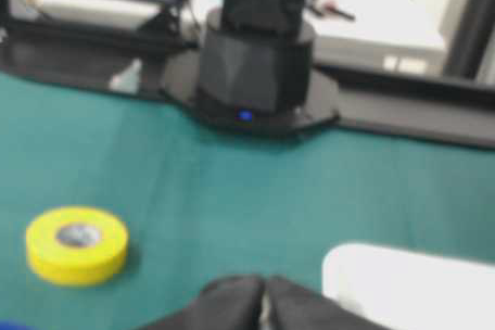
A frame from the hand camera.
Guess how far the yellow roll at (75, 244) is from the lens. 21.7 inches
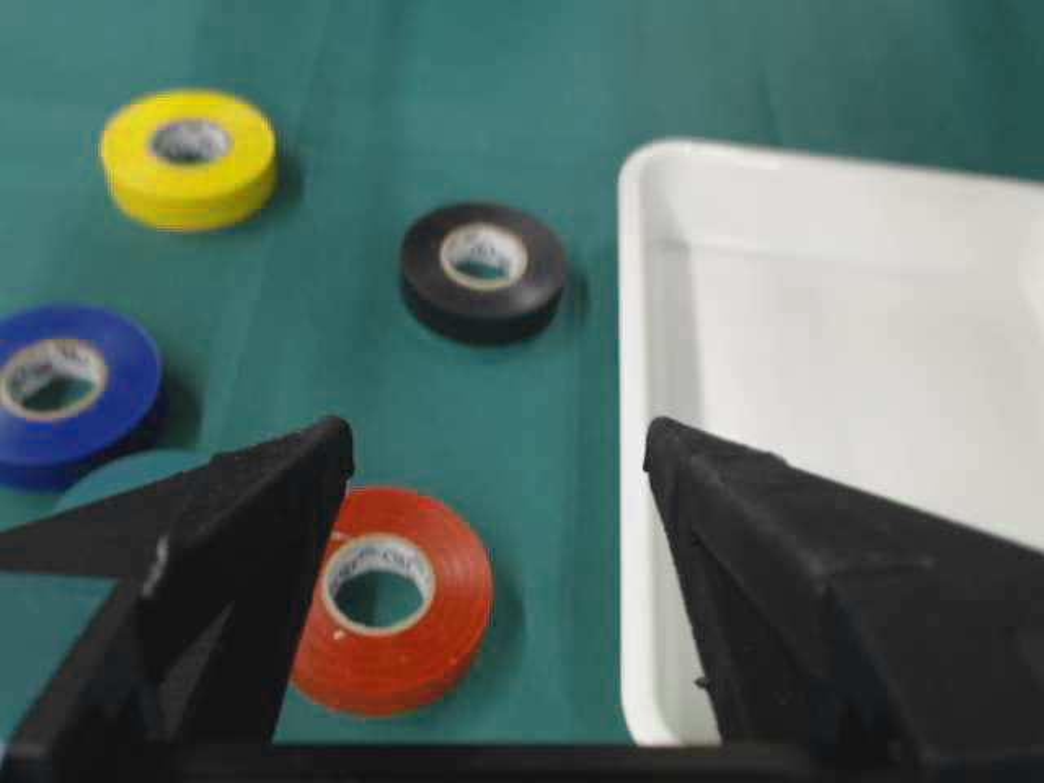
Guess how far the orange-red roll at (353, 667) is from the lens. 12.8 inches
